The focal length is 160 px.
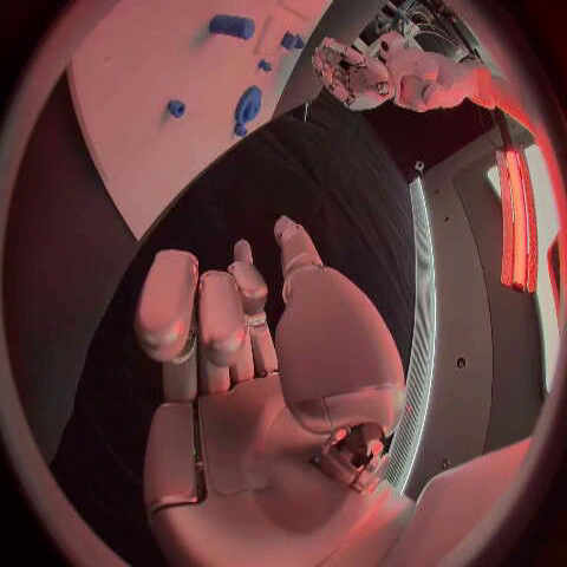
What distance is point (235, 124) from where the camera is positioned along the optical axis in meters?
0.220

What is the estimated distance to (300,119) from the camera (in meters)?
0.892

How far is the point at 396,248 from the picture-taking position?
4.518 feet

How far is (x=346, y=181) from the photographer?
1.063m

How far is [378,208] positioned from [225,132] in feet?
5.041

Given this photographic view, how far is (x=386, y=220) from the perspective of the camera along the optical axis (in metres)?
1.347

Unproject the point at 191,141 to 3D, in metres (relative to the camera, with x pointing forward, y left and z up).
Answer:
(0.159, 0.116, 0.150)

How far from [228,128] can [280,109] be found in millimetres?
217

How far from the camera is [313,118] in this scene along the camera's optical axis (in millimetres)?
976

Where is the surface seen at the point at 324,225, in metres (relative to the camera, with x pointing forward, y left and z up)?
(0.871, -0.257, 0.267)

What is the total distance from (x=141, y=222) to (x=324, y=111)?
1623mm

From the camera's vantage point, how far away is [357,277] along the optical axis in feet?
3.207

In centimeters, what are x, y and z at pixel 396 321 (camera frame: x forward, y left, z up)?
(120.5, -106.2, -28.4)

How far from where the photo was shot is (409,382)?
1233 mm

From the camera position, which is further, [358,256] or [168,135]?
[358,256]

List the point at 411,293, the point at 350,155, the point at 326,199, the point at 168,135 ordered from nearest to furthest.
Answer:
the point at 168,135
the point at 326,199
the point at 350,155
the point at 411,293

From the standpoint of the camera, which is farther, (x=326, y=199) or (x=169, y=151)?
(x=326, y=199)

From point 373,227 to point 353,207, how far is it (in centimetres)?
28.1

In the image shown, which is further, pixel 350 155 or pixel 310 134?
pixel 350 155

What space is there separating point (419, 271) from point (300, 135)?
6.412ft

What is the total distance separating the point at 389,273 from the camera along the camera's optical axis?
122.0cm

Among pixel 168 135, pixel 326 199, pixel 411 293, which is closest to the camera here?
pixel 168 135

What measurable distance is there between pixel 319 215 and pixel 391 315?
96.2 cm
